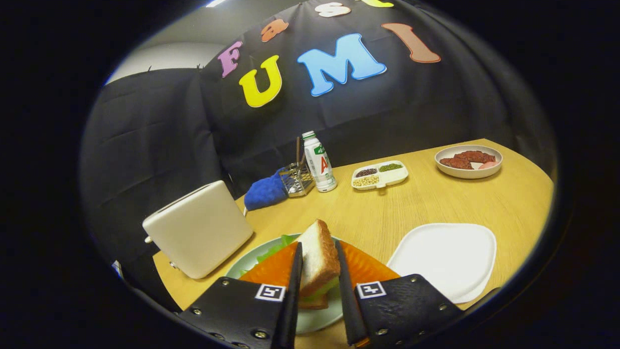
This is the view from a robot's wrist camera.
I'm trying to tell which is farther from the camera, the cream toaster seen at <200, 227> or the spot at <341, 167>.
The spot at <341, 167>

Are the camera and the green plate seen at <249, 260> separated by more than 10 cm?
Yes

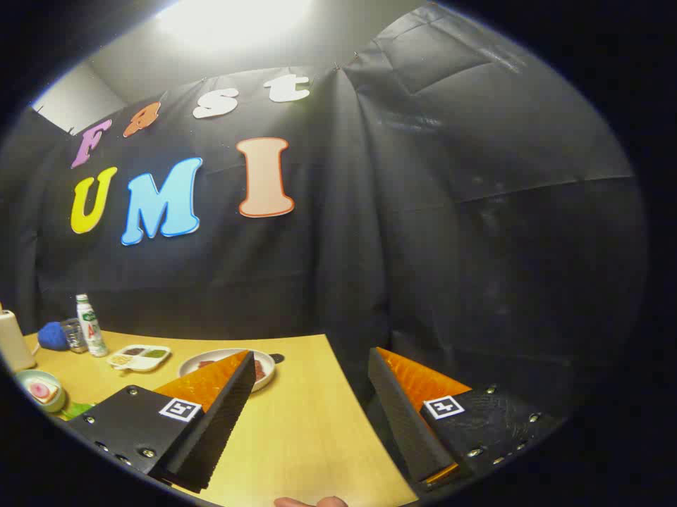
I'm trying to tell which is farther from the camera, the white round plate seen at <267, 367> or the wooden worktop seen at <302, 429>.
The white round plate

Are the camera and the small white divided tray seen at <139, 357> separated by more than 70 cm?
No

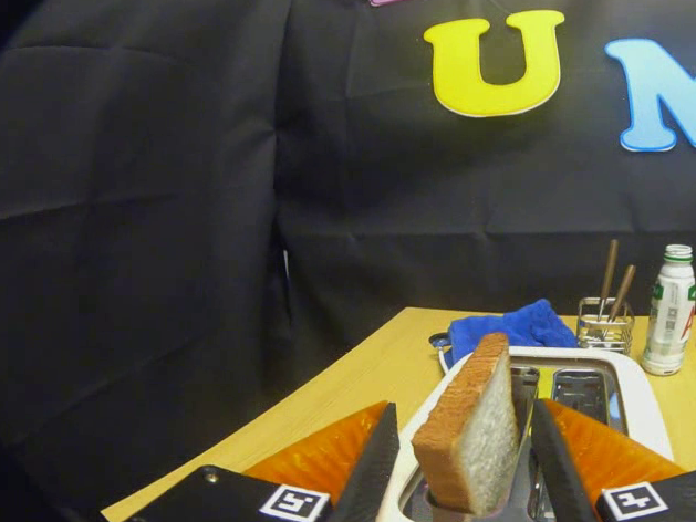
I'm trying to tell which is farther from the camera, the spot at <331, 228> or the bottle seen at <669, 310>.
The spot at <331, 228>

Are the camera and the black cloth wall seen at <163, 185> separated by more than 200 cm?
No

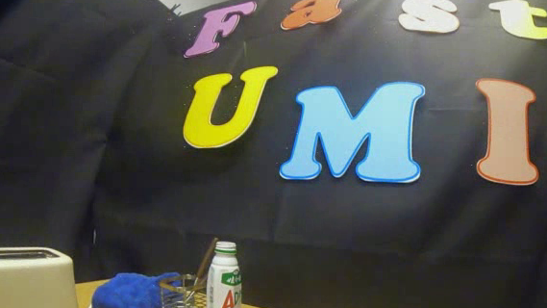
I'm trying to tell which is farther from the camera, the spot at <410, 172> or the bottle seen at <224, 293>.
The spot at <410, 172>

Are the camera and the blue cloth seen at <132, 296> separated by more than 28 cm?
Yes

